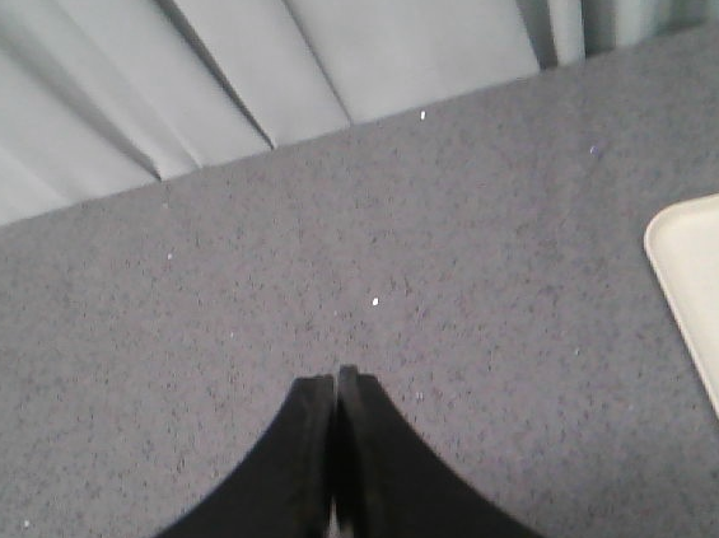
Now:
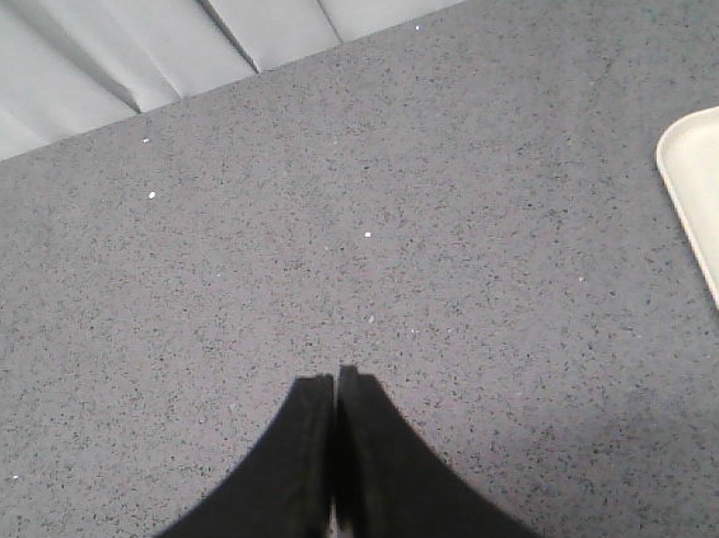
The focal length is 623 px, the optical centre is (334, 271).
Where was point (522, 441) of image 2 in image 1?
[521, 503]
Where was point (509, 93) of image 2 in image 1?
[509, 177]
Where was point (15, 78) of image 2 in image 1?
[49, 143]
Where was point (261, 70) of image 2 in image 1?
[276, 146]
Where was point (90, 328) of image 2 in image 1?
[106, 381]
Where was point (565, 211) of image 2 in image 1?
[561, 287]
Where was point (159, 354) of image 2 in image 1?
[172, 408]
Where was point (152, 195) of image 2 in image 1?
[169, 256]
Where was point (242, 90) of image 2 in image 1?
[258, 164]
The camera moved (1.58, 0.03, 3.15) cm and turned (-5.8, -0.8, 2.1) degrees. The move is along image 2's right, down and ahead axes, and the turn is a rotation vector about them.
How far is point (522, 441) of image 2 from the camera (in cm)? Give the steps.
Same point in image 1: (521, 503)
Lens distortion: small
With the camera's turn undone = (521, 503) rotated by (5.8, 0.8, -2.1) degrees = (532, 428)
Disparity in y = 428 − 441 = -13 px
Pixels from centre = 428 − 271 = 157 px
Depth = (focal length × move down − pixels from centre × move ahead) ÷ disparity = (623 × 0.03 − 157 × 3.15) ÷ (-13) = (18.69 − 494.55) ÷ (-13) = -475.86 ÷ (-13) = 36.6 cm
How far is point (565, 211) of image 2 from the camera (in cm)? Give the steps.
Same point in image 1: (561, 287)
Lens distortion: small
With the camera's turn undone = (561, 287) rotated by (5.8, 0.8, -2.1) degrees = (571, 215)
Disparity in x = 571 − 565 = 6 px, too small to triangulate
Depth ≈ 43.8 cm
